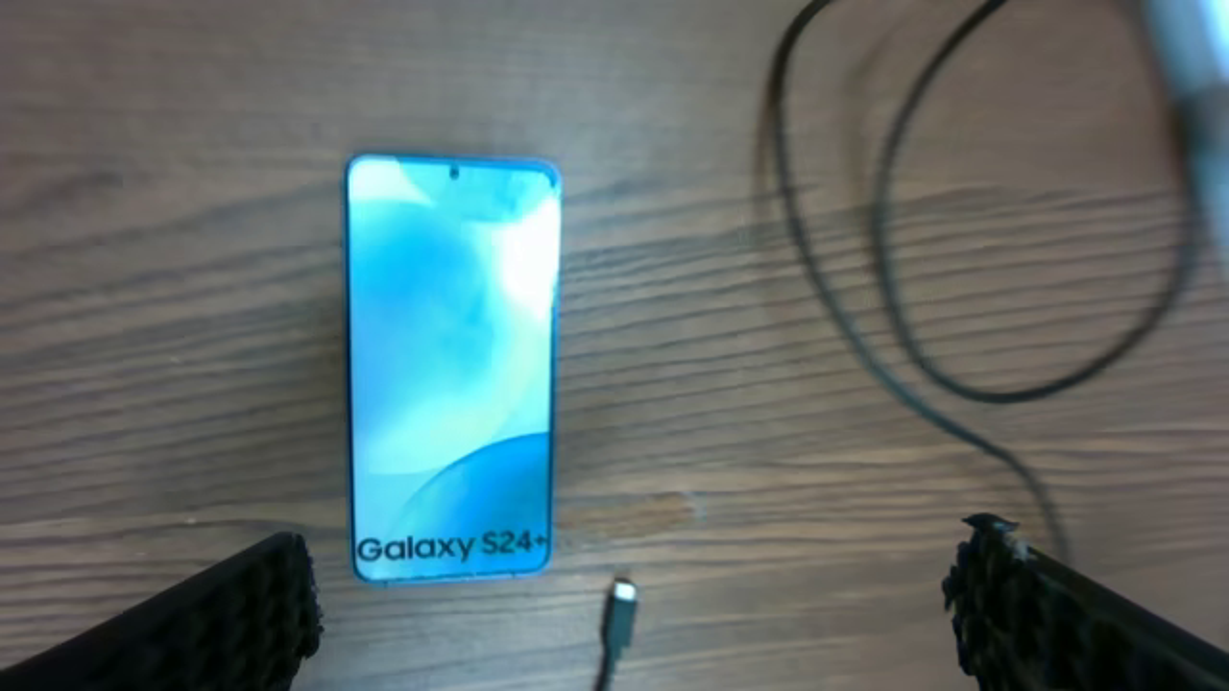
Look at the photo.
If image x increased to the left instead, would the x of the charger minus the x of the phone be positive or negative?
negative
If the picture were reflected across its vertical centre line, is the phone then to the right or left of the charger?
right
